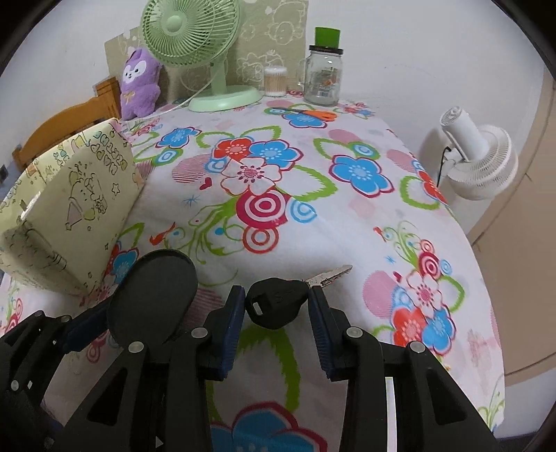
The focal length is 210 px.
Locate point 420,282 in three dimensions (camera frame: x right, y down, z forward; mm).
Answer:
(123, 37, 149)

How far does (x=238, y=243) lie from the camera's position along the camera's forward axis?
6.78 inches

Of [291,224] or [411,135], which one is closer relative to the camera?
[291,224]

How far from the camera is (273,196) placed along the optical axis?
0.676ft

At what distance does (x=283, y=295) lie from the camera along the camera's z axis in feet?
0.40

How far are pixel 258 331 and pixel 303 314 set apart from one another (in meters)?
0.03

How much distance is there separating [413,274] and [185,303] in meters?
0.17

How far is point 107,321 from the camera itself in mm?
96

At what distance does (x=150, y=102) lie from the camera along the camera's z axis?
40.1 centimetres

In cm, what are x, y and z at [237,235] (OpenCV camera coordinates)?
(-3.2, -0.3, 17.8)

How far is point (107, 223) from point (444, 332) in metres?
0.30

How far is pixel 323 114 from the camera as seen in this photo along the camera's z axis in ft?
1.17

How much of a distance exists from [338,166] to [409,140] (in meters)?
0.56

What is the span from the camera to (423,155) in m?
0.60

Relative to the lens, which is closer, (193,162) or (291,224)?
(291,224)

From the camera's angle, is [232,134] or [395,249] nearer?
[395,249]

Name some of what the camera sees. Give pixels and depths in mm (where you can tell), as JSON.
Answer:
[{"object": "lid", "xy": [153, 296], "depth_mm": 114}, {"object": "white fan", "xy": [480, 156]}, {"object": "key", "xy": [278, 306], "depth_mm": 116}, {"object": "cotton swab tub", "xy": [276, 82], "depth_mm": 407}, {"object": "purple plush", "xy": [139, 83], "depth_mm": 352}, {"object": "green cap", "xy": [328, 38]}]

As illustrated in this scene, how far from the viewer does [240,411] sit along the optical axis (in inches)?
3.81
